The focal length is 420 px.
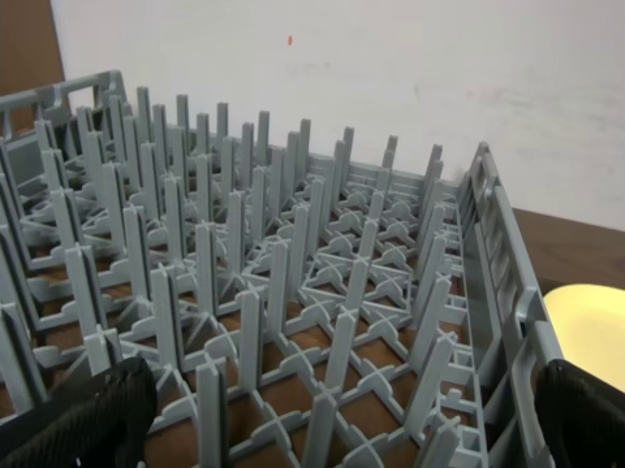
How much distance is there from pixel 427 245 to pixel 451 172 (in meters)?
0.22

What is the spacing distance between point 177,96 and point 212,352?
399 millimetres

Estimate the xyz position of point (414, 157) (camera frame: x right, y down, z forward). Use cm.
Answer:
(14.3, -10.7, 58.3)

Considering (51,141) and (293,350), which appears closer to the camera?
(293,350)

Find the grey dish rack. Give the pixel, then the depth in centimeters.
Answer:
(261, 299), 23.2 centimeters

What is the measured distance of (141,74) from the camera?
630mm

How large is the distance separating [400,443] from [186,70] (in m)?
0.56

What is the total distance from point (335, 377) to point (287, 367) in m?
0.04

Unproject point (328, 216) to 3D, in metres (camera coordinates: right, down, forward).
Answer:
(0.018, -0.019, 0.459)

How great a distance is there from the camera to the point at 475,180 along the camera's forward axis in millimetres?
463

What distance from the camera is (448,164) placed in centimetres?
57.5

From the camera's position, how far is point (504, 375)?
0.900ft

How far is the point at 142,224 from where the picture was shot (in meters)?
0.30

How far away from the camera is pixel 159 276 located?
0.24 metres

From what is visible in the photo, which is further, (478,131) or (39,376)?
(478,131)

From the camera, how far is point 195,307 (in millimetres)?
323

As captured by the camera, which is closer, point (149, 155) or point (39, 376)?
point (39, 376)

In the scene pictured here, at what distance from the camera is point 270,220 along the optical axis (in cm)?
45.1

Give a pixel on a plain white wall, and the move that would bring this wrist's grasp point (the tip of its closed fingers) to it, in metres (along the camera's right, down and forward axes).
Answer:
[469, 65], offset (0.189, -0.243, 0.416)
